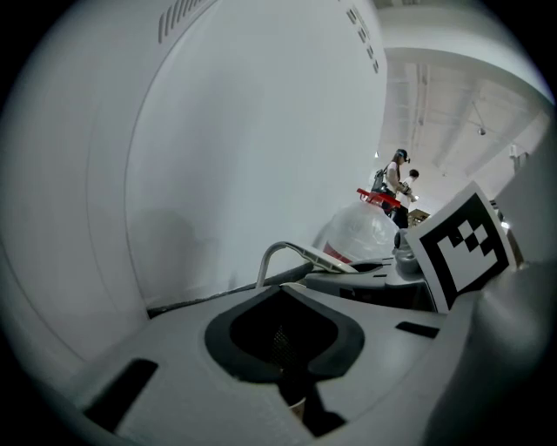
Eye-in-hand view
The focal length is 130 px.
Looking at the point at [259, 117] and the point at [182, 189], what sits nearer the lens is the point at [182, 189].
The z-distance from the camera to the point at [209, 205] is 232 millimetres.
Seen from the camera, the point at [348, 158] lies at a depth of 533 millimetres.
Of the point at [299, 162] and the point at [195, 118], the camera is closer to the point at [195, 118].
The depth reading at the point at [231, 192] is 252 millimetres.
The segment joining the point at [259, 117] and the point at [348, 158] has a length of 489 millimetres.
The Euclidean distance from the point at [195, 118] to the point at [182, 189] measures 116 millimetres.
